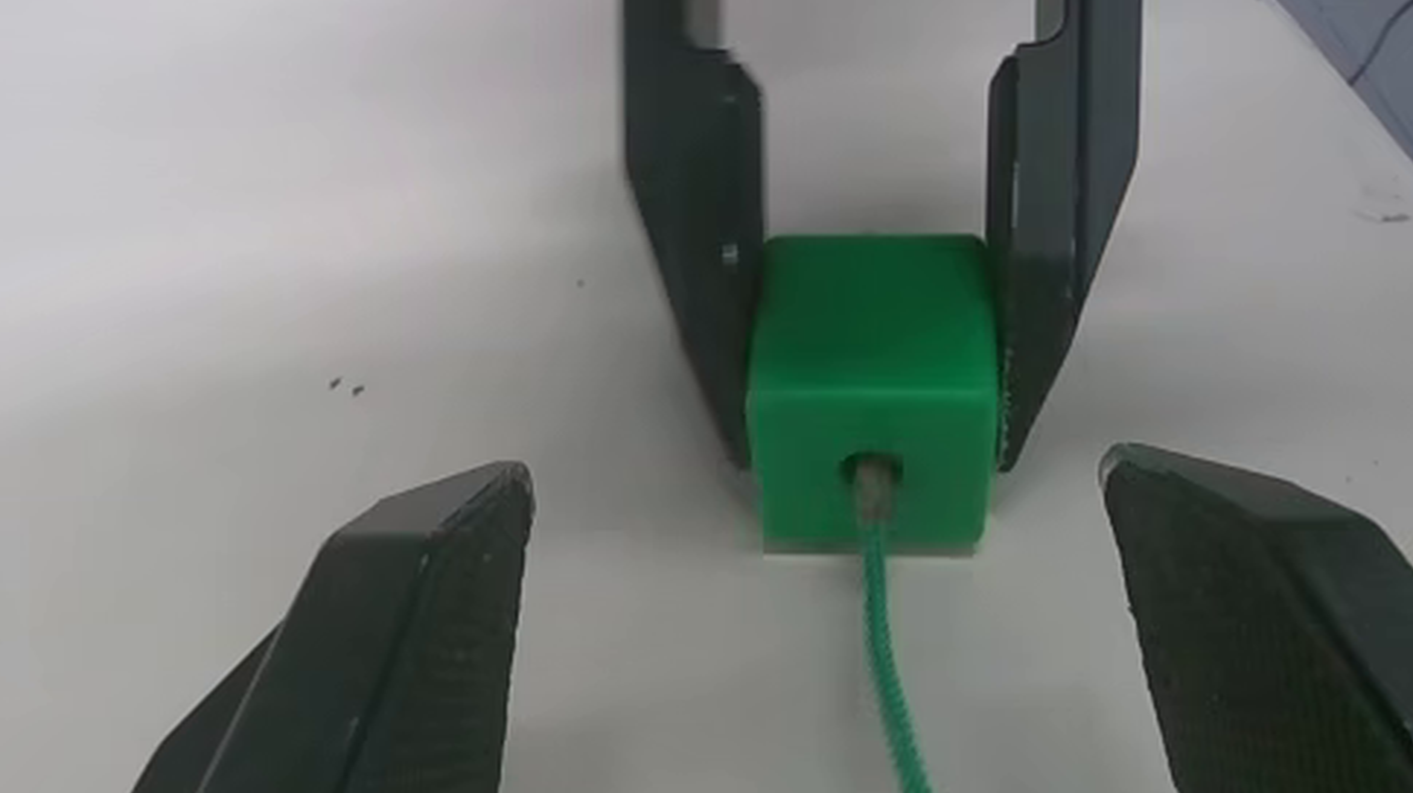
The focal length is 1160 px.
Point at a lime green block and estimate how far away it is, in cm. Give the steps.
Position in the image: (875, 325)
Edge pixels: (750, 393), (997, 393)
Size in pixels = 997 - 750 = 247 px
Actual size ≈ 2.8 cm
Distance from the camera = focal length * actual size / size in pixels = 1160 * 2.8 / 247 = 13.1 cm
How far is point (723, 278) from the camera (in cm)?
13.8
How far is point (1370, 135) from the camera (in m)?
0.195
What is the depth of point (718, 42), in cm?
14.7
